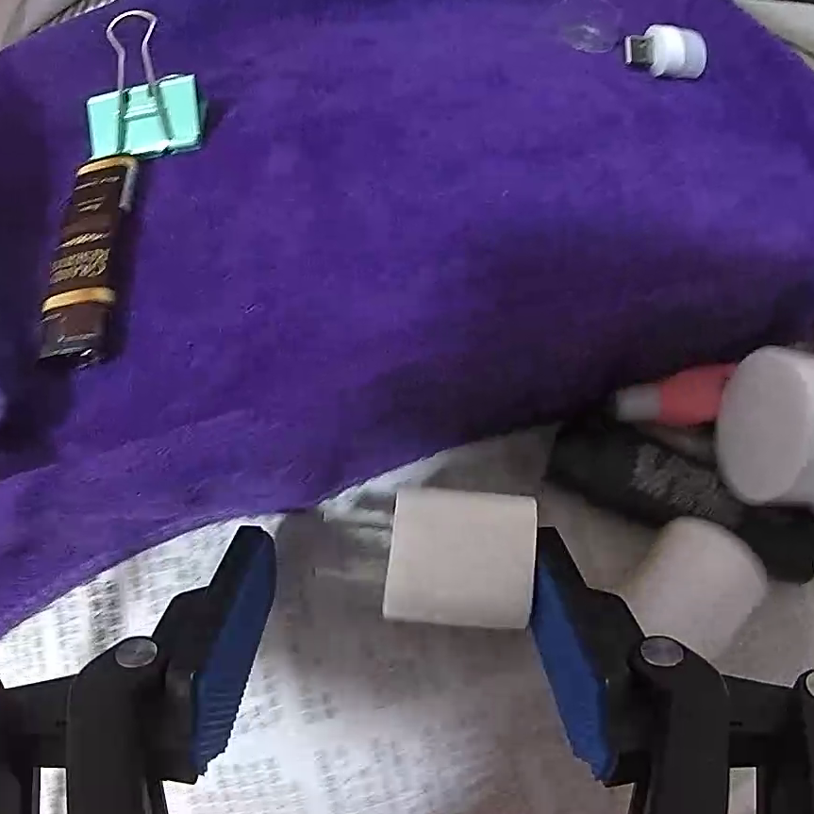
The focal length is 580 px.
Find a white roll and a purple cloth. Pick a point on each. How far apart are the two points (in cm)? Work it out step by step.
White roll: pixel (459, 548), depth ≈ 10.6 cm
Purple cloth: pixel (439, 224), depth ≈ 16.4 cm
Difference across the image ≈ 7.8 cm
Depth difference = 16.4 - 10.6 = 5.8 cm
Total distance = √(difference across the image² + depth difference²) = √(7.8² + 5.8²) = 9.7 cm
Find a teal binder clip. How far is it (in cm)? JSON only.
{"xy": [156, 118], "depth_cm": 17.2}
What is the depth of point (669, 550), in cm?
11.1
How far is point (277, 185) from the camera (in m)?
0.17
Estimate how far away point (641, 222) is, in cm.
16.7
